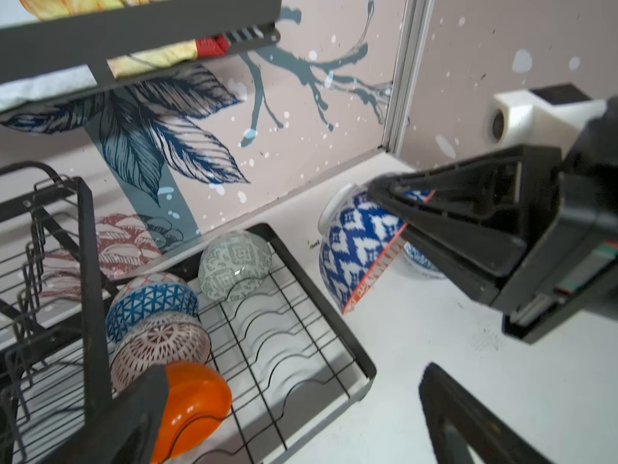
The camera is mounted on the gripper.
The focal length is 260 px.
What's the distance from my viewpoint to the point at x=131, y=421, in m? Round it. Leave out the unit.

0.07

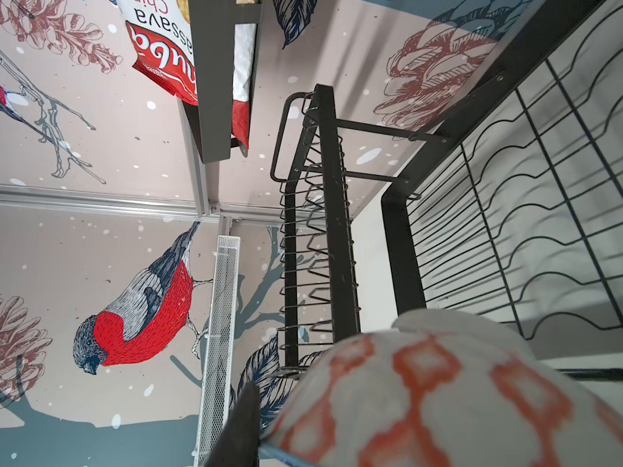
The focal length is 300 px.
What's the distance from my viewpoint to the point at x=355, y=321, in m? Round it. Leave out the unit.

0.22

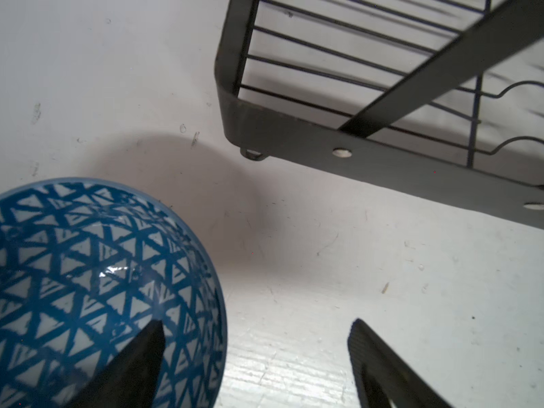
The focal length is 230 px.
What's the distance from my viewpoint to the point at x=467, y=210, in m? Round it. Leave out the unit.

0.17

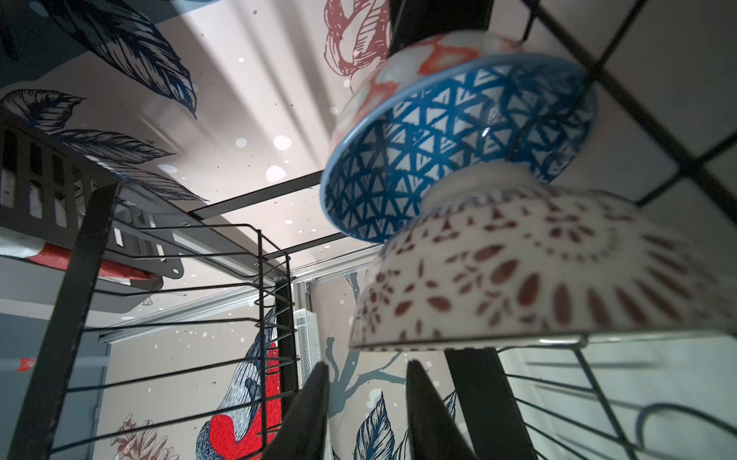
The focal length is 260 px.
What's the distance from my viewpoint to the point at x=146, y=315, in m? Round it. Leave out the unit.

0.72

